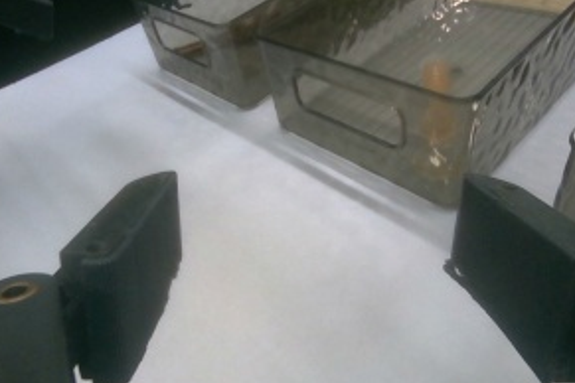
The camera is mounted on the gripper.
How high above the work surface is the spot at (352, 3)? 5.8 centimeters
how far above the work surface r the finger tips 11.6 centimeters
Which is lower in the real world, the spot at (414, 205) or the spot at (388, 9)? the spot at (414, 205)
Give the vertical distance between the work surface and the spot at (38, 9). 12.2 centimeters
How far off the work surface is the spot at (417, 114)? 6.2 centimeters
